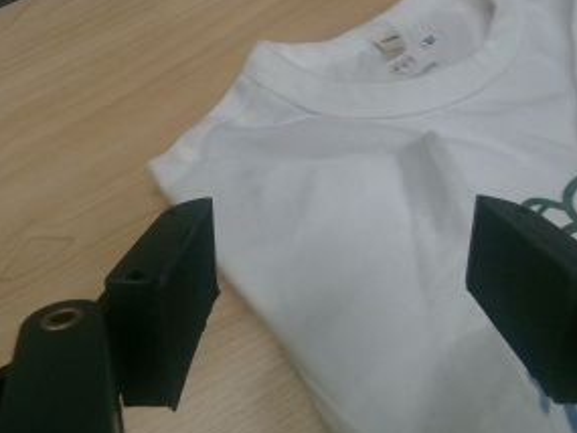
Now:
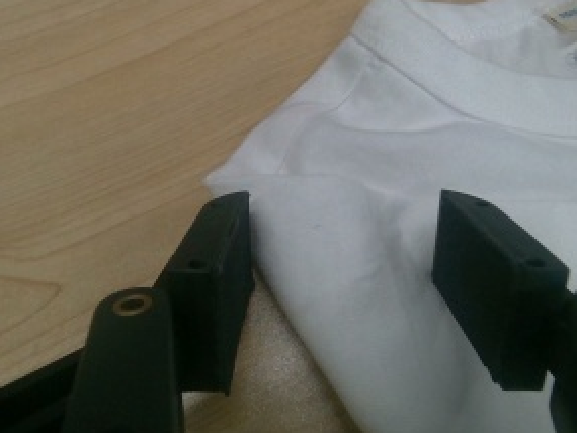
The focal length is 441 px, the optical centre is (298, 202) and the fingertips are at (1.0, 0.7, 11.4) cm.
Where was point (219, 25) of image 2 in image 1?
[164, 75]
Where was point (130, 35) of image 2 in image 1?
[108, 88]
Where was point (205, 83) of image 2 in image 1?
[155, 112]
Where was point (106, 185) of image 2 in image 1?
[96, 180]
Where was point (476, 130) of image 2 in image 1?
[317, 121]
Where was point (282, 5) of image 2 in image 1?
[201, 57]
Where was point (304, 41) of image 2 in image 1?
[218, 78]
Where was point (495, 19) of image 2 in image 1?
[341, 48]
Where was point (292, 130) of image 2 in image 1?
[203, 134]
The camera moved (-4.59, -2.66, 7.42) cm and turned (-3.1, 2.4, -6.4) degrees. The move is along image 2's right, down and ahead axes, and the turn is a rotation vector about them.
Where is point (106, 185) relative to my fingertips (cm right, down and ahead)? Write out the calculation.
In image 1: (96, 180)
Lens distortion: small
Without the rotation = (96, 180) rotated by (3.1, -2.4, 6.4) degrees = (77, 131)
Disparity in y = 131 - 185 = -54 px
Pixels from centre = 131 - 202 = -71 px
Depth = (focal length · move down - pixels from centre · move ahead) / disparity = (441 · (-2.66) - (-71) · 7.42) / (-54) = (-1173.06 - (-526.82)) / (-54) = -646.24 / (-54) = 12.0 cm
Right of the camera = (x - centre x) · depth / focal length = (106 - 298) · 12.0 / 441 = -5.2 cm
Down from the camera = (y - centre y) · depth / focal length = (185 - 202) · 12.0 / 441 = -0.5 cm
From the fingertips = (right, down, depth) - fingertips = (-5.2, -0.5, 12.0) - (1.0, 0.7, 11.4) = (-6.2, -1.2, 0.6) cm
Would the fingertips close on that exact spot? no
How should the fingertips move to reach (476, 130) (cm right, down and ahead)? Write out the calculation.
In image 1: (317, 121)
Lens distortion: small
Without the rotation = (317, 121) rotated by (3.1, -2.4, 6.4) degrees = (309, 98)
Disparity in x = 309 - 476 = -167 px
Pixels from centre = 309 - 298 = 11 px
Depth = (focal length · move right - pixels from centre · move ahead) / disparity = (441 · (-4.59) - 11 · 7.42) / (-167) = (-2024.19 - 81.62) / (-167) = -2105.81 / (-167) = 12.6 cm
Right of the camera = (x - centre x) · depth / focal length = (476 - 298) · 12.6 / 441 = 5.1 cm
Down from the camera = (y - centre y) · depth / focal length = (130 - 202) · 12.6 / 441 = -2.1 cm
From the fingertips = (right, down, depth) - fingertips = (5.1, -2.1, 12.6) - (1.0, 0.7, 11.4) = (4.1, -2.8, 1.2) cm
Would the fingertips close on that exact spot? no
